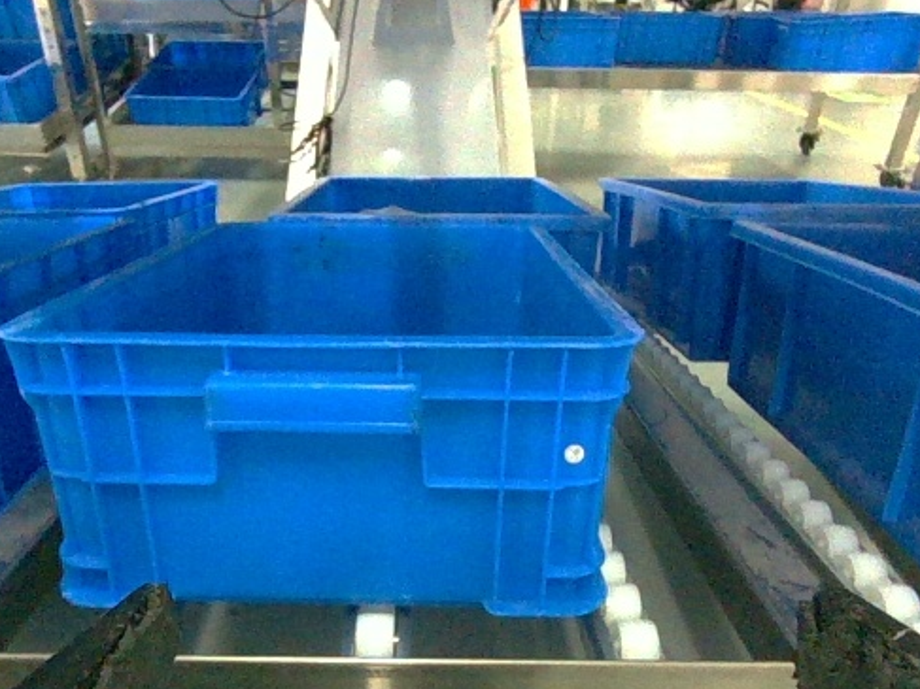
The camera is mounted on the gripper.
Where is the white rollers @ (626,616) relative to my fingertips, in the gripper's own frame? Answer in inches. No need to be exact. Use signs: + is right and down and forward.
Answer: +4, +10, +10
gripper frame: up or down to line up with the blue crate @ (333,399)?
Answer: down
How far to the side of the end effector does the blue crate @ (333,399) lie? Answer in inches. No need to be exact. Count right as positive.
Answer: -2
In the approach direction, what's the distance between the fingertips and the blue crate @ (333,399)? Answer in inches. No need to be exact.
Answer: 10
